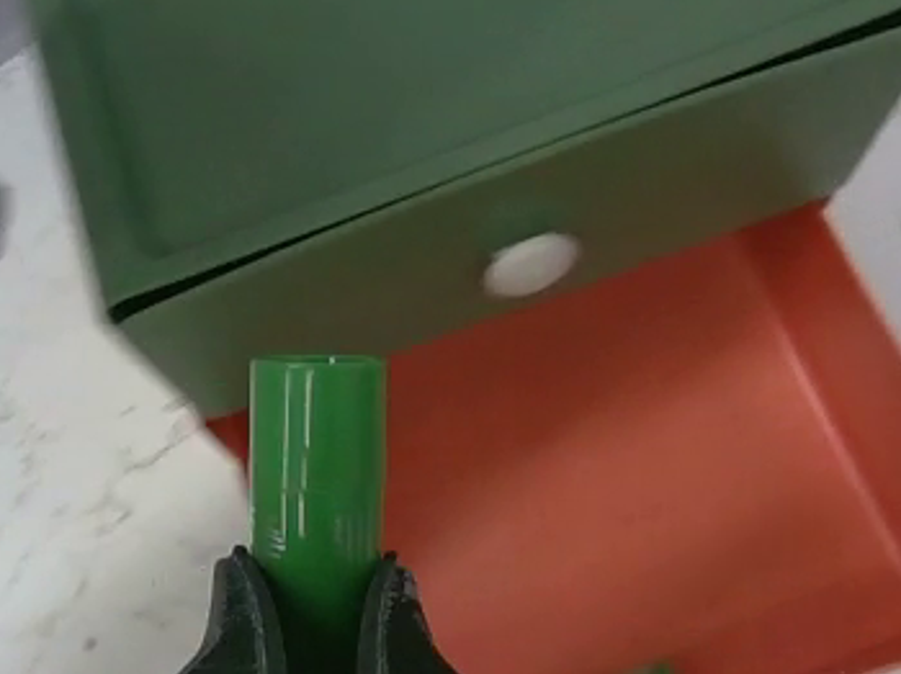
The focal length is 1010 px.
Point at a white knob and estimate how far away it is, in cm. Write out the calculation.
Position in the image: (523, 268)
Edge pixels: (485, 284), (579, 246)
Apparent span = √((579 - 485)² + (284 - 246)²) = 101 px
Actual span ≈ 2.4 cm
Distance = focal length × actual span / apparent span = 1010 × 2.4 / 101 = 24.0 cm
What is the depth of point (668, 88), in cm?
20.5
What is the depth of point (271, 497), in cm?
13.1
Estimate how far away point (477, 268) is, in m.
0.24
